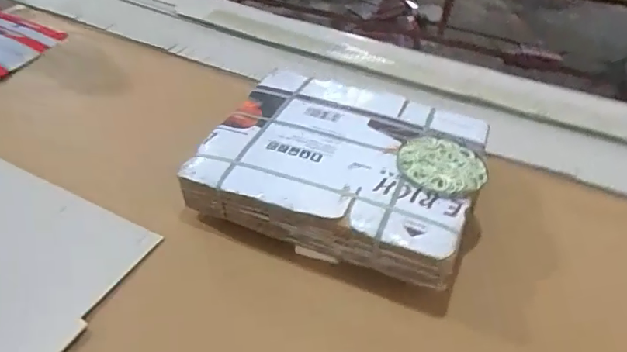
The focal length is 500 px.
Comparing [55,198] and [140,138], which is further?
[140,138]

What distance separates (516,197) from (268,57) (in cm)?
78.8

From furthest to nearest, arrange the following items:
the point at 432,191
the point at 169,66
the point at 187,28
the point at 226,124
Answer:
1. the point at 187,28
2. the point at 169,66
3. the point at 226,124
4. the point at 432,191

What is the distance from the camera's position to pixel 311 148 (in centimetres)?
95.2

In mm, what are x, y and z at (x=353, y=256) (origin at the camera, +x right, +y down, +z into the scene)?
(68, 136, 844)

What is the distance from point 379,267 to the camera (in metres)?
0.83

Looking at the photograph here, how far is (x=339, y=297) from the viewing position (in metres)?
0.91

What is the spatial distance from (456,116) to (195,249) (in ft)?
2.02

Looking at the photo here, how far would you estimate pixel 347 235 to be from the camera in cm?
82.6

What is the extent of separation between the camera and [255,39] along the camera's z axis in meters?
1.46

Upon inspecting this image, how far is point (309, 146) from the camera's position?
3.126ft

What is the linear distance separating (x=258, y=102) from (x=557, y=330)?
70.5 centimetres

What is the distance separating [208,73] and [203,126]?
270 millimetres

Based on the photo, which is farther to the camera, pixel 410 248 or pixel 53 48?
pixel 53 48

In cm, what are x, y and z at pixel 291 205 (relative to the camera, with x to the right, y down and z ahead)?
(-3.7, 5.0, 84.1)

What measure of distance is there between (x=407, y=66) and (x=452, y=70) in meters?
0.12

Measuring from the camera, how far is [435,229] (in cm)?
81.1

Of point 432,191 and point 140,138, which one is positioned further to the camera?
point 140,138

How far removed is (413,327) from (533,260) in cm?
24.8

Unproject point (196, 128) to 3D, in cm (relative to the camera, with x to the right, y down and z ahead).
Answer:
(-24.9, -10.2, 106.4)

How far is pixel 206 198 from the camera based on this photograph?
2.977ft

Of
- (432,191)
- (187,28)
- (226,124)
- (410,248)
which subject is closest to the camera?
(410,248)

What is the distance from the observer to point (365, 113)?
1.06 meters
